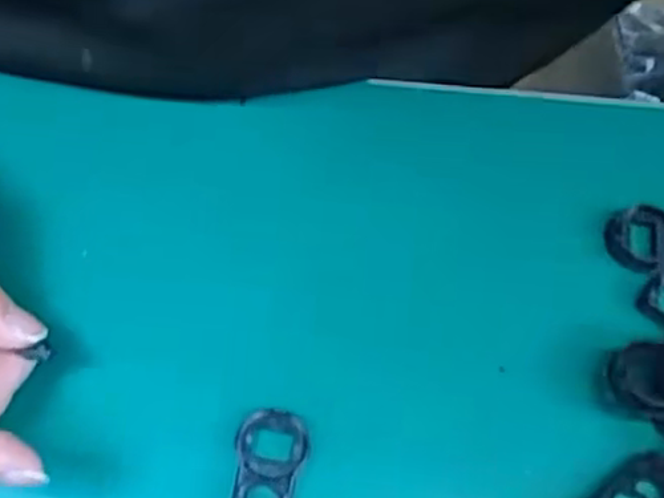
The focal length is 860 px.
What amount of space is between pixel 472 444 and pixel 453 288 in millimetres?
53

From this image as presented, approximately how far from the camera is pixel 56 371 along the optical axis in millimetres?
275

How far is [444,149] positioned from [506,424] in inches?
4.03

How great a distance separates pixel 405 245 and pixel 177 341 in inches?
3.44

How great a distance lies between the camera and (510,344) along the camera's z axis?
293 millimetres

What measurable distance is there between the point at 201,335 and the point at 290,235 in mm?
49

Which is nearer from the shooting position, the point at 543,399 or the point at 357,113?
the point at 543,399

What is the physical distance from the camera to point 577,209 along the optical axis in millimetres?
315

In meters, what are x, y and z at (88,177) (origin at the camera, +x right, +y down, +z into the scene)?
(-0.088, -0.026, 0.301)

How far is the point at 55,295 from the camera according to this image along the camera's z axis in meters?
0.283

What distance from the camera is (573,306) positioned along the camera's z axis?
29.9 cm

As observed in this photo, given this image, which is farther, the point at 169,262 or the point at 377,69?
the point at 377,69

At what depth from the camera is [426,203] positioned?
1.034 feet

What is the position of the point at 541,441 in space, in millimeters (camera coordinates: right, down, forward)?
(65, 60, 280)

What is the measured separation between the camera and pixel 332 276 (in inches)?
11.98

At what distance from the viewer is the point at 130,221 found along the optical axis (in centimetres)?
30.1

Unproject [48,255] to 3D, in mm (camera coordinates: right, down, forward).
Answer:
(-97, 2, 286)

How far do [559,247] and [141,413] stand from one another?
15.4 cm

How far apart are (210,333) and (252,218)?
0.046 metres

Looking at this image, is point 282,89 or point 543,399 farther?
point 282,89

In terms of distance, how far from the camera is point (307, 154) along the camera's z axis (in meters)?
0.321
